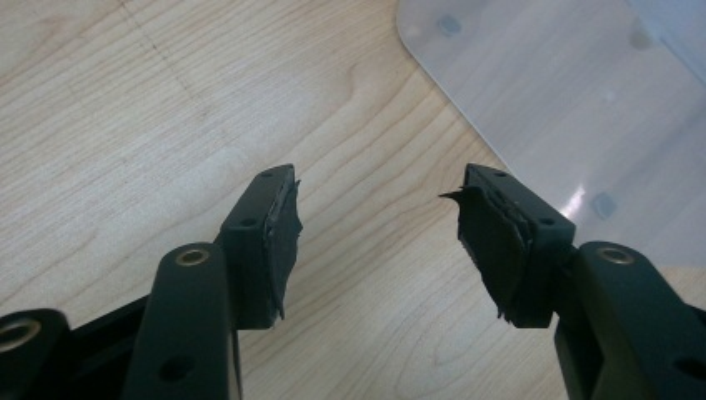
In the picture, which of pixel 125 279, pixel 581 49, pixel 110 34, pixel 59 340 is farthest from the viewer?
pixel 581 49

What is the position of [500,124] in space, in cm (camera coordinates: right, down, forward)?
(7.3, -3.8, 17.9)

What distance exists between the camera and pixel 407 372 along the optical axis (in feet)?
0.49

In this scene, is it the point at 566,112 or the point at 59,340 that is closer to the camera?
the point at 59,340

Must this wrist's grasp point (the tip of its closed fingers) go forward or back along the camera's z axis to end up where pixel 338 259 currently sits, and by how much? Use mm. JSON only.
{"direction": "forward", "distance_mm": 49}

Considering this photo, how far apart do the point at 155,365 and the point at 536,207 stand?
0.265 ft

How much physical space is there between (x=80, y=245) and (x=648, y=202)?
0.862 ft

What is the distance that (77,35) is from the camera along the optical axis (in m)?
0.16

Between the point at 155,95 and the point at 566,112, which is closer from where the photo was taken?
the point at 155,95

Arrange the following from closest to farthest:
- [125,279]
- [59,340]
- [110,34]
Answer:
[59,340], [125,279], [110,34]

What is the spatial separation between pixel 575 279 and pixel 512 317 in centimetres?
1.8

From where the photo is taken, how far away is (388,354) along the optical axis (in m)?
0.15

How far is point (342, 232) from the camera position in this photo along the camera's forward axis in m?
0.16

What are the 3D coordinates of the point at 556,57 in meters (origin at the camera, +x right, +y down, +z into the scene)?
(0.109, -0.076, 0.192)

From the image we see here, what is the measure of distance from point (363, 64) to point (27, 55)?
15.1 cm

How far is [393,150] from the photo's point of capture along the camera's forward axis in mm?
170

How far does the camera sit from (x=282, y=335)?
14.8cm

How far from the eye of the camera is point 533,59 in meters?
0.19

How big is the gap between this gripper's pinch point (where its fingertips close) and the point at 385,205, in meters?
0.06

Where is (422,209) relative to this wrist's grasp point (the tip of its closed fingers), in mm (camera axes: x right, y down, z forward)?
(27, 9, 58)

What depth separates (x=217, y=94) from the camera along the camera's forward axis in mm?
166

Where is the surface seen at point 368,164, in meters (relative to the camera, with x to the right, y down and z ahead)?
(0.007, -0.017, 0.168)

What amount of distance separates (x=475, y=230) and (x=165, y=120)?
0.457 feet

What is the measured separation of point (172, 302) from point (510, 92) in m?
0.18

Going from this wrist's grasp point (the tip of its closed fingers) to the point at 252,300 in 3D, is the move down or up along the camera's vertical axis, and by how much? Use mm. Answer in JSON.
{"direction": "down", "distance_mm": 27}

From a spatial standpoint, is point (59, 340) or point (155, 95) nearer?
point (59, 340)

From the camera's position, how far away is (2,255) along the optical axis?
0.14m
